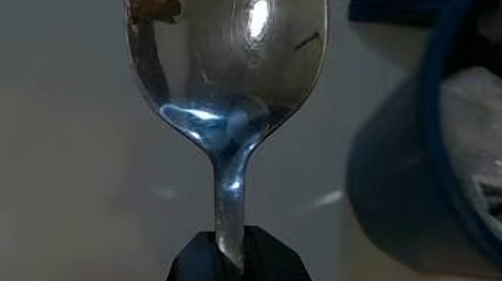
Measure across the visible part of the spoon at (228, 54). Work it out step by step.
Actual span ≈ 3.9 cm
Opposite edges: (130, 54), (324, 54)
Apparent span = 324 - 130 = 194 px
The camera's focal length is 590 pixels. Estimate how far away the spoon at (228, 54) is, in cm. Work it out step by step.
Distance from the camera = focal length · actual span / apparent span = 590 · 3.9 / 194 = 11.9 cm
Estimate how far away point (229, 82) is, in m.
0.11
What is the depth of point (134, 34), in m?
0.12
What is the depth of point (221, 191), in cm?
10.9
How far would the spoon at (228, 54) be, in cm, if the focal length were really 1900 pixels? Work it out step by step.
Distance from the camera = focal length · actual span / apparent span = 1900 · 3.9 / 194 = 38.2 cm
